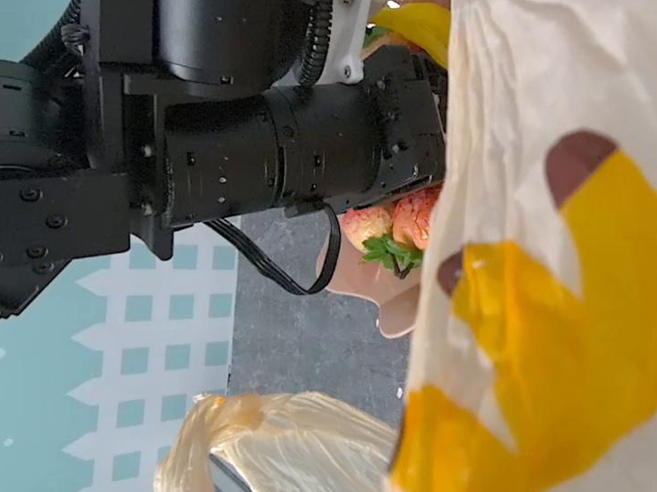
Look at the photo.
For this image, determine the depth of the spot at (20,476). Reply in plain English. Answer: 77.4 cm, roughly.
What is the distance between the camera and the spot at (59,244)? Reply in plain English. Answer: 26.6 cm, roughly.
depth from camera for the spot at (187,292)
Reply in plain English. Answer: Roughly 84.7 cm.
